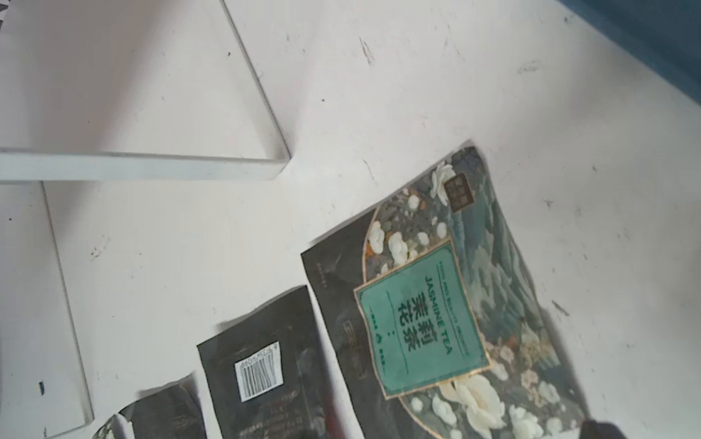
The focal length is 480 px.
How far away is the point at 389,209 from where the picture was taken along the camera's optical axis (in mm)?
163

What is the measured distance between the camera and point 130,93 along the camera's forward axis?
301 mm

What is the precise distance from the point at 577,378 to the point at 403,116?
0.290ft

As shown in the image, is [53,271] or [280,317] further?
[53,271]

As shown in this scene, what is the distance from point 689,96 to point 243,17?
182 mm

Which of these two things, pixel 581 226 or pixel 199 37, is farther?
pixel 199 37

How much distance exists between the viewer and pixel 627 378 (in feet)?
0.370

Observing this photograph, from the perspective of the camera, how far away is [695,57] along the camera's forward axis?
0.305 feet

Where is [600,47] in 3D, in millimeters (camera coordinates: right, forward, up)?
(63, 108, 40)

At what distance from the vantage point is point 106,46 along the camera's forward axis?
0.324m

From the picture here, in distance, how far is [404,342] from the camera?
0.532 feet

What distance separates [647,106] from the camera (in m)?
0.102

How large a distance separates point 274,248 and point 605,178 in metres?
0.140

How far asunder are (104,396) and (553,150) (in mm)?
344

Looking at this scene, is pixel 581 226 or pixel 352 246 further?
pixel 352 246

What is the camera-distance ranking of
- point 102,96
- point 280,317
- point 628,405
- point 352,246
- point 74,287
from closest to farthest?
point 628,405 < point 352,246 < point 280,317 < point 102,96 < point 74,287

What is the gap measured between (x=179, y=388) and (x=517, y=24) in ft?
0.798

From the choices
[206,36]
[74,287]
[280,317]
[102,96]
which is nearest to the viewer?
[280,317]

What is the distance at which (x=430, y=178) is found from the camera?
0.149 meters

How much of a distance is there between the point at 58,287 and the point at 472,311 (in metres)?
0.370

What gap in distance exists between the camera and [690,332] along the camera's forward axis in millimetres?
102

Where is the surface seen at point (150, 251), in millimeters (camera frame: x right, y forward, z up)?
(-113, 295, -15)

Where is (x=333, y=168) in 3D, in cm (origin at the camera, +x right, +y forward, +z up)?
(-0.5, 18.1, 1.8)
